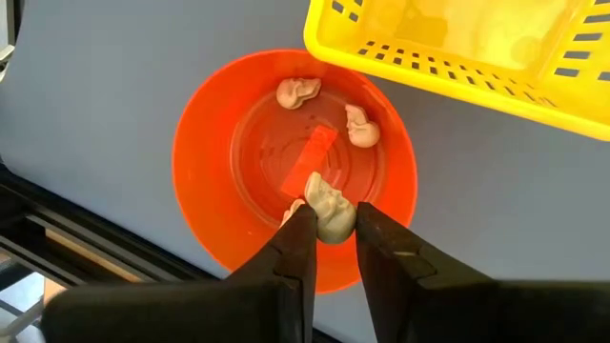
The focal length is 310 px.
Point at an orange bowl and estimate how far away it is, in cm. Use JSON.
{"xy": [206, 181], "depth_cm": 17.2}
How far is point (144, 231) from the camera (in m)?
0.23
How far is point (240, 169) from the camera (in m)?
0.19
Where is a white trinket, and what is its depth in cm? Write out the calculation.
Pixel: (327, 206)
Endpoints: (315, 171), (345, 239)
Span in the image = sqrt((345 - 315)^2 + (239 - 171)^2) = 74 px
Physical span: about 2.6 cm
Depth = focal length * physical span / span in the image = 310 * 2.6 / 74 = 10.9 cm
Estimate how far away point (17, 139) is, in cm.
24.1
